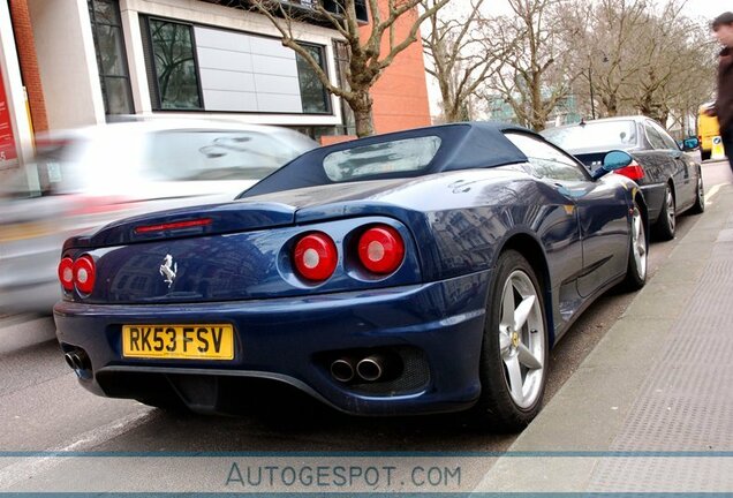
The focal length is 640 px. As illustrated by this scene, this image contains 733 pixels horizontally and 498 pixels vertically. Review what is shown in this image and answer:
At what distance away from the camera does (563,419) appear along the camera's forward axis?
2689 mm

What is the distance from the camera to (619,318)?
4027mm

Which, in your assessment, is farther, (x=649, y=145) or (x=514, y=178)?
(x=649, y=145)

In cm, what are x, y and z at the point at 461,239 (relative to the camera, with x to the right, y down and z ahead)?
(36, -4, 241)

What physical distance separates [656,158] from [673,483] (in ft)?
18.1

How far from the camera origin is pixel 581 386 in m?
3.00

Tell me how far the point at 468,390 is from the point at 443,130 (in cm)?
166

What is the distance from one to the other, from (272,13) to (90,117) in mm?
6331

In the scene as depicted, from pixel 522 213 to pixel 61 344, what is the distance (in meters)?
2.19

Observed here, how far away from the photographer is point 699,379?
2938mm

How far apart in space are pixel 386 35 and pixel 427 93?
17.0ft

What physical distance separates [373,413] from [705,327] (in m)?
2.35

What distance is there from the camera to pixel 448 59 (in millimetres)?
26422

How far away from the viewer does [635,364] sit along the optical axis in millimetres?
3203

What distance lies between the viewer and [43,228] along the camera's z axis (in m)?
5.00

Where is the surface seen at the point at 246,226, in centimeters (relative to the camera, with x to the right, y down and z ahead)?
(-46, -9, 244)

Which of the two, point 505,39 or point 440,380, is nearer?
point 440,380

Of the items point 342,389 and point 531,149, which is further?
point 531,149

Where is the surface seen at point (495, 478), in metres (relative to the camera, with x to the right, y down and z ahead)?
(0.45, 0.81, 2.26)

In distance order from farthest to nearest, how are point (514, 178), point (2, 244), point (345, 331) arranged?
point (2, 244), point (514, 178), point (345, 331)

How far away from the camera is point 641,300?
174 inches

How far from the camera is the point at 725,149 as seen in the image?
353 centimetres

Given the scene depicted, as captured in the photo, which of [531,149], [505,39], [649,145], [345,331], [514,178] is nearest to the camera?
[345,331]
